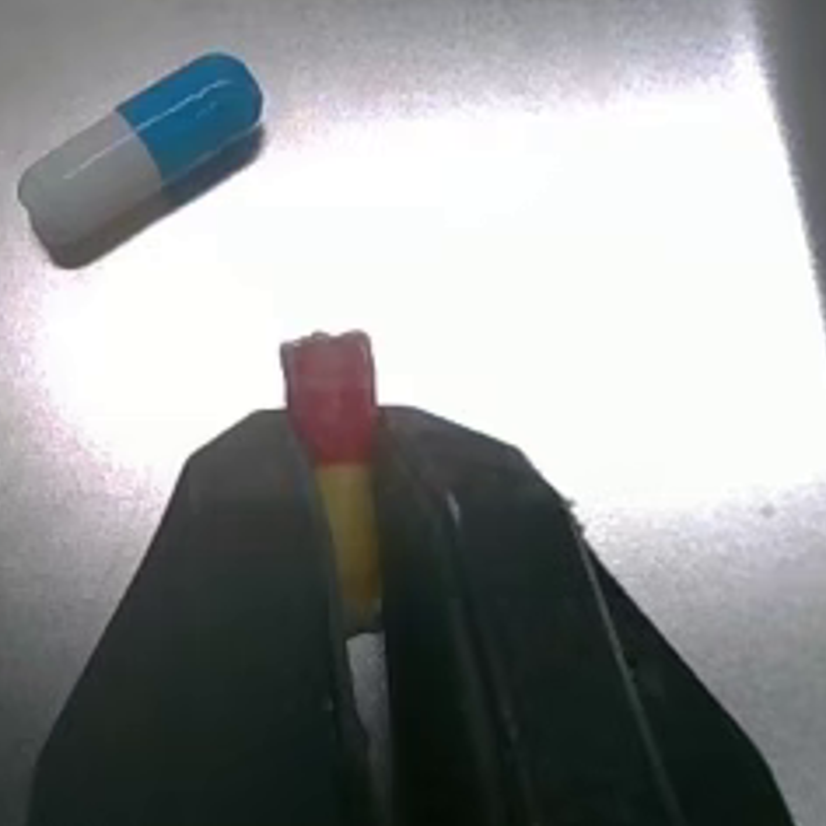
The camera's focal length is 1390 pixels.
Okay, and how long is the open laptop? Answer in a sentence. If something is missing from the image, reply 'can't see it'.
can't see it

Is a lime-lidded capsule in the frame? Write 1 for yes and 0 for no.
0

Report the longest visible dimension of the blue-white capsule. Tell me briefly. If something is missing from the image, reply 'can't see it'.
Estimated 0.021 m.

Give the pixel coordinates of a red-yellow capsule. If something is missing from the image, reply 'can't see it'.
(330, 407)

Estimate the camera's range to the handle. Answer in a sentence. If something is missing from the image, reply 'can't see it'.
can't see it

